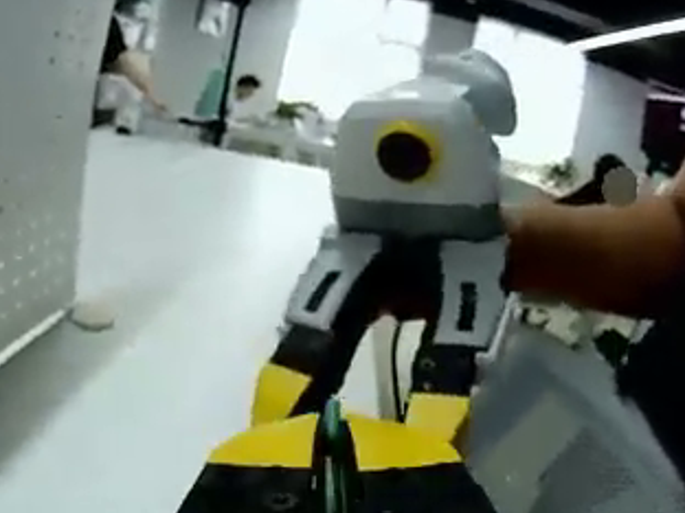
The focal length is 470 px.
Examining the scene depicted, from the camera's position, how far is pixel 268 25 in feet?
16.754

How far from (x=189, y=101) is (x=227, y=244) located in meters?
4.382

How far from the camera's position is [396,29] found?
5.008m

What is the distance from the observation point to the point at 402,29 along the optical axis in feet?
16.392

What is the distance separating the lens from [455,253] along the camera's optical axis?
0.655ft

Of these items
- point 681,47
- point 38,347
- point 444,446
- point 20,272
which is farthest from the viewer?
point 681,47

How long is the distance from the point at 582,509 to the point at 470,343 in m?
0.170

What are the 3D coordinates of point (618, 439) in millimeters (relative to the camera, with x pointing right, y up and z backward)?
(166, -116, -232)

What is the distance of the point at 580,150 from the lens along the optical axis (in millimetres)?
4939

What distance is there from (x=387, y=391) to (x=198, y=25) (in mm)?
1788

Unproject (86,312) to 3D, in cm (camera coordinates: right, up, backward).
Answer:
(-29.7, -7.3, -48.6)

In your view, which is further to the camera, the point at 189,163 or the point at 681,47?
the point at 681,47

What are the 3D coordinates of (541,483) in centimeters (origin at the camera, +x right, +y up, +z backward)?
(13.3, -15.7, -26.8)

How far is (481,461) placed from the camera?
0.319 metres

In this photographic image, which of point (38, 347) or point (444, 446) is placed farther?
point (38, 347)

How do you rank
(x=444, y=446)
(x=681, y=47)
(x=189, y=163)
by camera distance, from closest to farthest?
(x=444, y=446), (x=189, y=163), (x=681, y=47)

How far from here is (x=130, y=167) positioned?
4.099 feet

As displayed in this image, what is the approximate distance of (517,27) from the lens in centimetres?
480.0

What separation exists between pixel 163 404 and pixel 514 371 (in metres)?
0.301

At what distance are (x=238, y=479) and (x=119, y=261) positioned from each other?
2.139ft

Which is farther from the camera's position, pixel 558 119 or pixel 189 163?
pixel 558 119

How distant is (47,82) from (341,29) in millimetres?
5374

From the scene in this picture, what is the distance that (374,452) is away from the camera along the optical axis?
9.4cm
